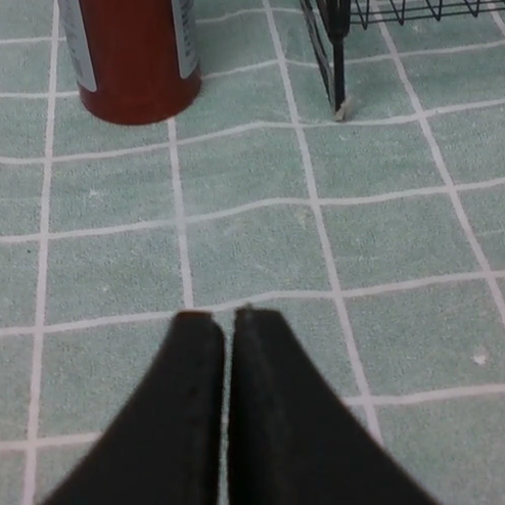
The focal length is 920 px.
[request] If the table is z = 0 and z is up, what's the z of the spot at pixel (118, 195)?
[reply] about 0 millimetres
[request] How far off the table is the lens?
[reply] about 234 millimetres
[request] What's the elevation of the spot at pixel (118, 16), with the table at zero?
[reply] about 50 millimetres
